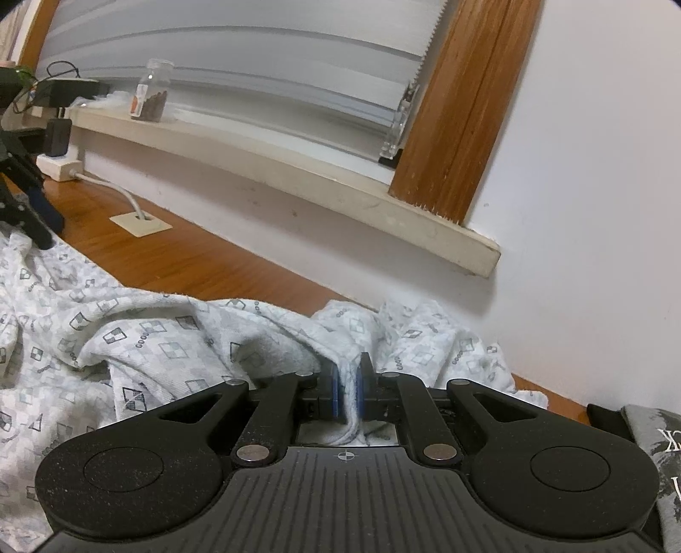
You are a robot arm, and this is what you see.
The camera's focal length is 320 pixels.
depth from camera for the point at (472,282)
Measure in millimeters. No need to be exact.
289 millimetres

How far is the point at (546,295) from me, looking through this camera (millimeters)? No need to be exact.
269 millimetres

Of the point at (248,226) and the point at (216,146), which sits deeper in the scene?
the point at (248,226)

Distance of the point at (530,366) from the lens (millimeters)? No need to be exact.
293 millimetres

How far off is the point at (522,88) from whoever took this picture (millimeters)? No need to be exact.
215 millimetres

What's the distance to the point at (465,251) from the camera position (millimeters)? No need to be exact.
247 millimetres

